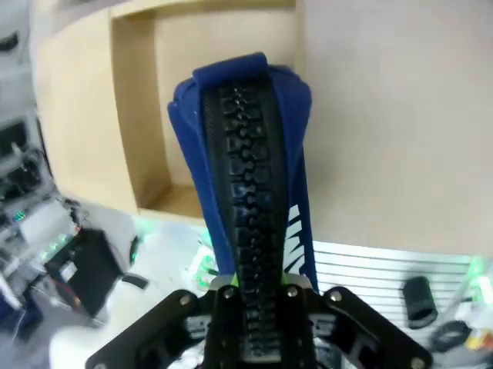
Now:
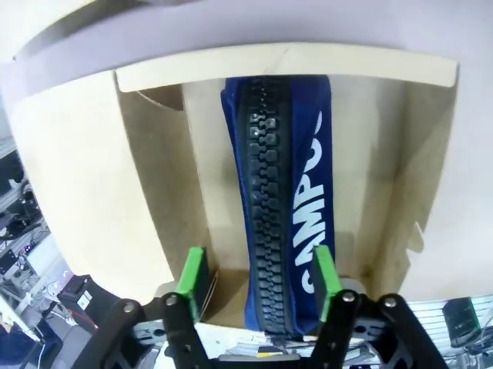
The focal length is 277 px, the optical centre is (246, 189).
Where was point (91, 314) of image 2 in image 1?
[74, 286]
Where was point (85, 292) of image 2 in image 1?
[71, 264]
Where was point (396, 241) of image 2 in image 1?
hidden
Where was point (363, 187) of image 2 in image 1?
hidden
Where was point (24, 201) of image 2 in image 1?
[25, 170]
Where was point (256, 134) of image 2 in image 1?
moved
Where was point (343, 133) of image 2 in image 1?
hidden
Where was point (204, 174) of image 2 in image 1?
[164, 101]
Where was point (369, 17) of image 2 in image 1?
out of view
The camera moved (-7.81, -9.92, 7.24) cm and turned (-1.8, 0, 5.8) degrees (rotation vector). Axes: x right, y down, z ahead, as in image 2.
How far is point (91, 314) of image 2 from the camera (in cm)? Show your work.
Match in image 1: (74, 286)
Lens distortion: too large to triangulate
Depth ≈ 149.2 cm
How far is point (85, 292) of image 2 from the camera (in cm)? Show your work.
Match in image 1: (71, 264)
Lens distortion: too large to triangulate
Depth ≈ 151.0 cm
